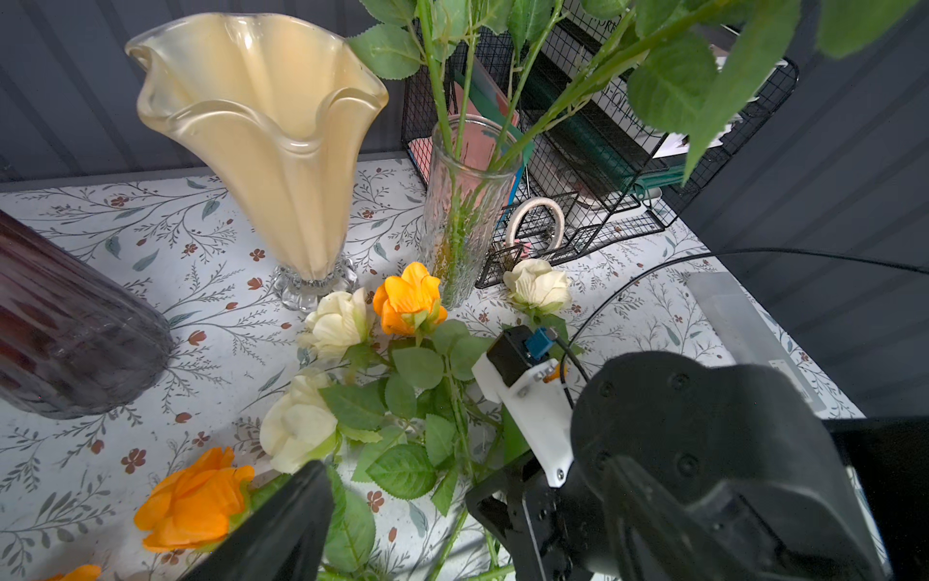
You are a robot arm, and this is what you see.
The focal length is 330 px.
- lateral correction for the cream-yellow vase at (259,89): Left
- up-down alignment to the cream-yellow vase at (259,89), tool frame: Up by 0.105 m
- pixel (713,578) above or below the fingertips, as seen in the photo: Below
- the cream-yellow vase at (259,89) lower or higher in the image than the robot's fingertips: Higher
